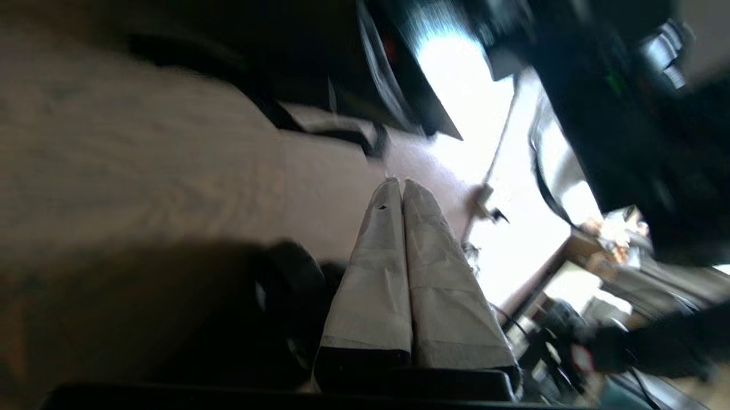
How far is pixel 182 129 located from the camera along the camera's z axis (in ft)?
1.411

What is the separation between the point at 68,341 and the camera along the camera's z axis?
17.42 inches

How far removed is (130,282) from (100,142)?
191 millimetres

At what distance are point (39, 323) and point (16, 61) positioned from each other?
0.931 ft

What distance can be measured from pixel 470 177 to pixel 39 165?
3.273ft

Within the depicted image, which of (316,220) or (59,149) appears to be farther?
(316,220)

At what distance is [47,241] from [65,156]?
0.095 m

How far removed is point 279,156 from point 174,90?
178 mm

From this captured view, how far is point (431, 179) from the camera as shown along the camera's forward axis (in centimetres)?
93.2

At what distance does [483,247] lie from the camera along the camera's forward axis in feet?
4.610

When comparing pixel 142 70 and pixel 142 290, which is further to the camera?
pixel 142 290

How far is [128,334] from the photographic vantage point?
19.61 inches

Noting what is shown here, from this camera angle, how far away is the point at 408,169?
0.836 meters

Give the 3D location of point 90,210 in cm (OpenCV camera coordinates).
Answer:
(-30.3, 0.0, 39.5)

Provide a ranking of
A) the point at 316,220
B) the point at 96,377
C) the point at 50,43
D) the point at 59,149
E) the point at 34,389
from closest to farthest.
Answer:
the point at 50,43 < the point at 59,149 < the point at 34,389 < the point at 96,377 < the point at 316,220

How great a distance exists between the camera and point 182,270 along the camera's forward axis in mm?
517

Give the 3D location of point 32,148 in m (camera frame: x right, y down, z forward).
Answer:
(-0.313, -0.057, 0.336)

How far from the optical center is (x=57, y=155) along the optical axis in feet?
1.156

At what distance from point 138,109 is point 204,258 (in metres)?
0.234

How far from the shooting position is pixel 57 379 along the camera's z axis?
45.2cm

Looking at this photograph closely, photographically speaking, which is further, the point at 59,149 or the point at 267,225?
the point at 267,225

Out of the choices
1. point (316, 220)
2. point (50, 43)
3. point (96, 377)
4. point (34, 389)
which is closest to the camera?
point (50, 43)

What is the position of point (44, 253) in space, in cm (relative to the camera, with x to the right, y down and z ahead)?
(-34.2, 4.5, 38.1)
